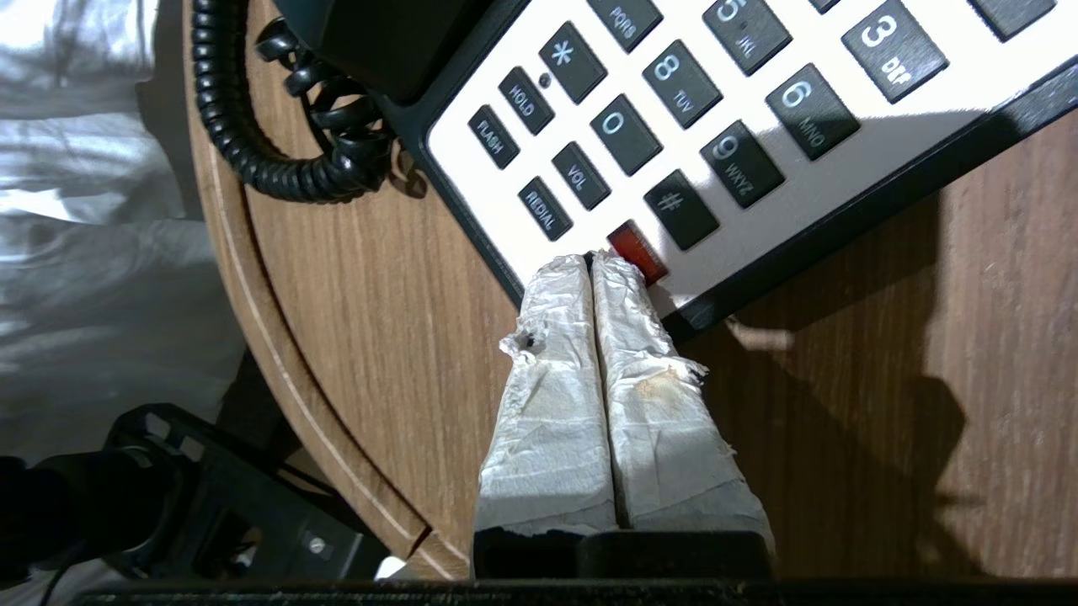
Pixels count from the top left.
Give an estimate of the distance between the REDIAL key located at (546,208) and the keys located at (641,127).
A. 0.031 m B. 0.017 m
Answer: A
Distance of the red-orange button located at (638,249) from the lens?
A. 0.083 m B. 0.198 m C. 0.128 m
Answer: C
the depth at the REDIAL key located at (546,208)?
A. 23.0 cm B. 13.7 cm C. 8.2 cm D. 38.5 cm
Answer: B
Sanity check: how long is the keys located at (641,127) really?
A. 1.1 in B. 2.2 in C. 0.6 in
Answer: C
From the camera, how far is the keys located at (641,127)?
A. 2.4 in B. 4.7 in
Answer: B
